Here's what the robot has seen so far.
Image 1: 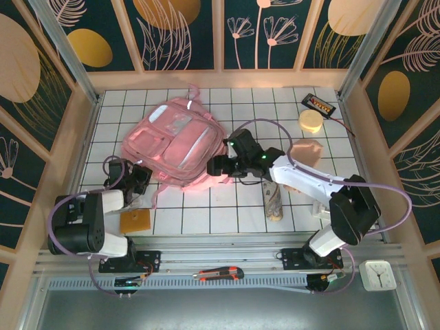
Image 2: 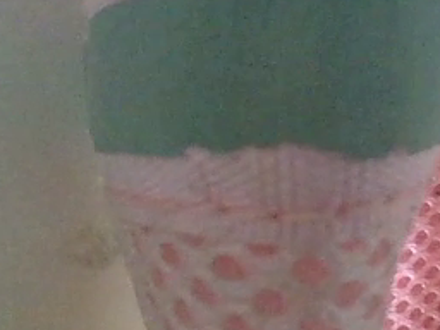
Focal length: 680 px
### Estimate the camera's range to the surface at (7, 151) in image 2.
Approximately 7.9 cm.

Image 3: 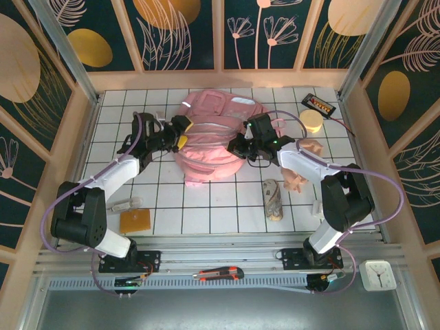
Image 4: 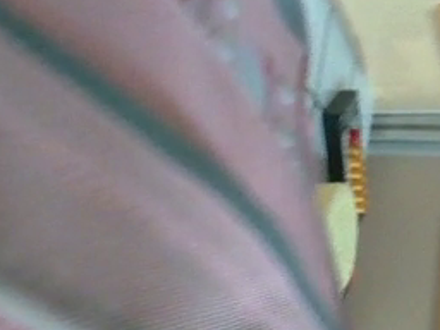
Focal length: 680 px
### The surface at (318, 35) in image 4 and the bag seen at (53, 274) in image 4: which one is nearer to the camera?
The bag seen at (53, 274) in image 4.

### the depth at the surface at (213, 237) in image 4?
Approximately 16.6 cm.

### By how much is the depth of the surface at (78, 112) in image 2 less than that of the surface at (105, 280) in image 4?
5.4 cm.

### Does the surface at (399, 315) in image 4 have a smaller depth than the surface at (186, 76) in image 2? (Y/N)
N.

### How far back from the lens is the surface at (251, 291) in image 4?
Approximately 17.1 cm.

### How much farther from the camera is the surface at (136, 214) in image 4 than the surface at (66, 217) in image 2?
6.5 cm.

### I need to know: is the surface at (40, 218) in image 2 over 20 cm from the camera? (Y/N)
N.

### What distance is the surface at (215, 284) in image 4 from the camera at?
Approximately 16.1 cm.

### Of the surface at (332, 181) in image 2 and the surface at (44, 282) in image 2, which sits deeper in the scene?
The surface at (44, 282) in image 2.

